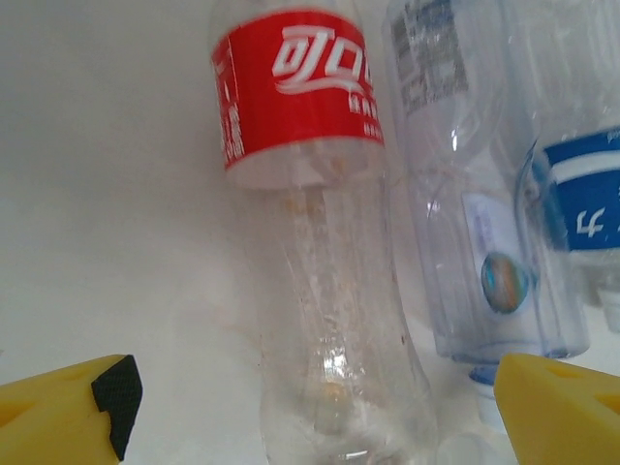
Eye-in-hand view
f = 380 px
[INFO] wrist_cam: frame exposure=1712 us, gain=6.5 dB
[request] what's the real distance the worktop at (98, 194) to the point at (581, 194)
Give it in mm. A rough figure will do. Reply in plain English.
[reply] It's about 204 millimetres.
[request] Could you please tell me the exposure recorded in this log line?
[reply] 1712 us
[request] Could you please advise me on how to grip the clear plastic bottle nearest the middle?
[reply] Grip it gently around its narrower middle, as the thin plastic could crumple if squeezed hard.
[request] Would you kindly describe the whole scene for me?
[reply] Several clear plastic bottles lie close together on a pale surface, towards the middle and right of the view. Some of them have labels with printed writing. The tips of a gripper show at the lower left and lower right edges.
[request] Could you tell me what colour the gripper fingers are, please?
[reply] Mostly yellow.
